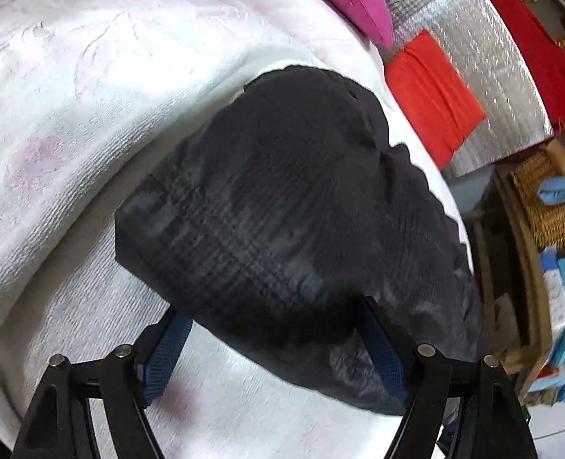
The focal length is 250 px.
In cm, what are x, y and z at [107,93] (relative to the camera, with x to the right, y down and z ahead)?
(-9.8, -7.8, 10.1)

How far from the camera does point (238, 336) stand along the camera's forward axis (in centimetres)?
8.5

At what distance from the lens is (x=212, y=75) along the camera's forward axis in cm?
15.9

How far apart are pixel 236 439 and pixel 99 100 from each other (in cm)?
19.4

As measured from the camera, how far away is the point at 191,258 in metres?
0.078

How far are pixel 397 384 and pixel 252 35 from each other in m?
0.338

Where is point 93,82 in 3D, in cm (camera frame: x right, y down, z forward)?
(-11.1, -8.9, 9.7)

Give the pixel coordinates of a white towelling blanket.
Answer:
(68, 115)

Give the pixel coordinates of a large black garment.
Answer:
(294, 218)

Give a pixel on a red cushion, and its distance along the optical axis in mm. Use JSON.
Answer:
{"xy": [432, 90], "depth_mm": 621}

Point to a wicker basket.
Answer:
(555, 226)

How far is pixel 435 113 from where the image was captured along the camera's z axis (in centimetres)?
63.9

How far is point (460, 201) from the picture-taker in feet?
3.264

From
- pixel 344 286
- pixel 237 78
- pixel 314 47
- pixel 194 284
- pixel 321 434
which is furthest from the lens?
pixel 314 47

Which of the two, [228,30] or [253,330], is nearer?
[253,330]

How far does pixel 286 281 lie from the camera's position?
8.8 centimetres

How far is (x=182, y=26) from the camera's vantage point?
171 millimetres

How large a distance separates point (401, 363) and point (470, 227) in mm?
1286

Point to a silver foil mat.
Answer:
(478, 34)

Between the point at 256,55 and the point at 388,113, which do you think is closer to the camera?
the point at 256,55

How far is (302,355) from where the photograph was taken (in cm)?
9.3
